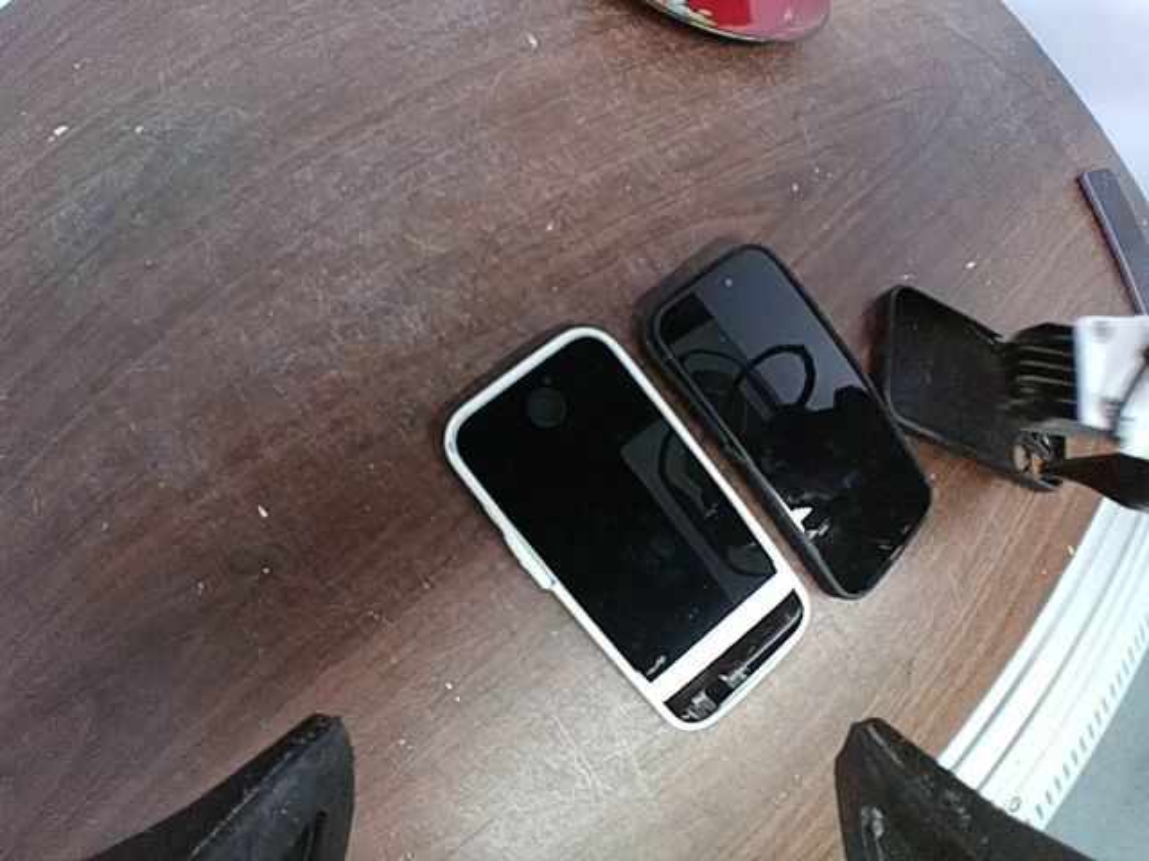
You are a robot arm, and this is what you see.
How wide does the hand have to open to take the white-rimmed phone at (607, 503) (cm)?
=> about 7.6 cm
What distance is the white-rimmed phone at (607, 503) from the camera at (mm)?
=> about 217 mm
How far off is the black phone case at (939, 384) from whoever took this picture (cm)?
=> about 27.1 cm
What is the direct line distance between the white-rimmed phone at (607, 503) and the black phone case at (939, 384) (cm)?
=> about 18.6 cm
